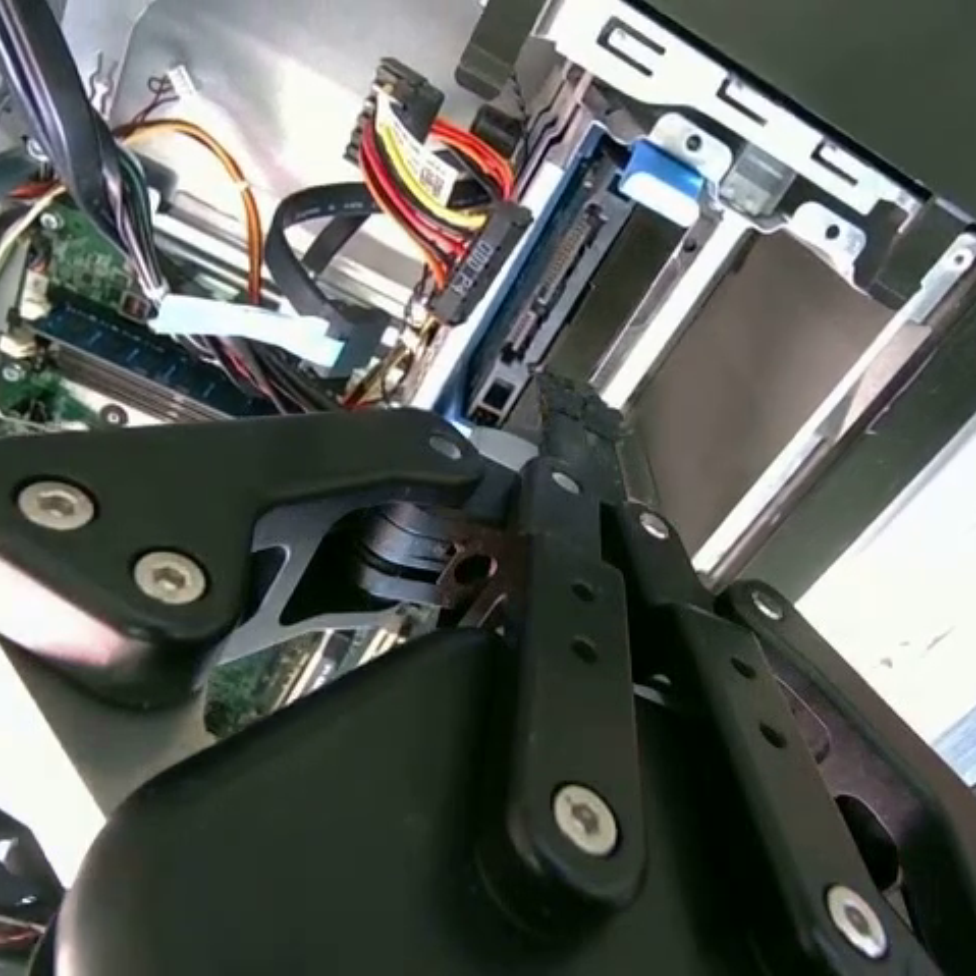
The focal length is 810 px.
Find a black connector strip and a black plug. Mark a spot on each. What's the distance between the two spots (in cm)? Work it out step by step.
Black connector strip: at (532, 304), depth ≈ 18.5 cm
Black plug: at (475, 265), depth ≈ 14.7 cm
Offset across the image ≈ 1.2 cm
Depth offset = 18.5 - 14.7 = 3.8 cm
Distance = √(offset across the image² + depth offset²) = √(1.2² + 3.8²) = 4.0 cm
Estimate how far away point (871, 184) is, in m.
0.154
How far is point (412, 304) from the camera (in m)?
0.266
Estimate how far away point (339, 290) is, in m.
0.337
